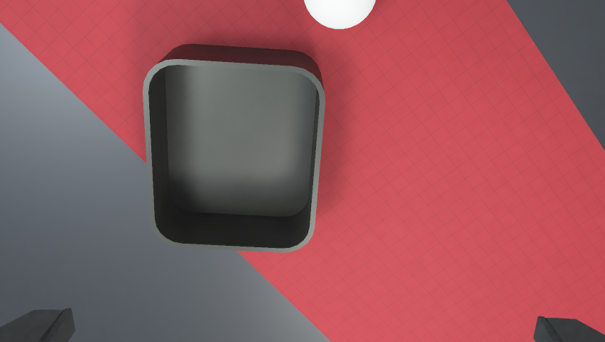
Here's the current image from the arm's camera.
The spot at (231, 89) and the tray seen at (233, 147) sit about 37 mm from each other.
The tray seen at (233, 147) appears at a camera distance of 337 mm.
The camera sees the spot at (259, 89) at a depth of 322 mm.
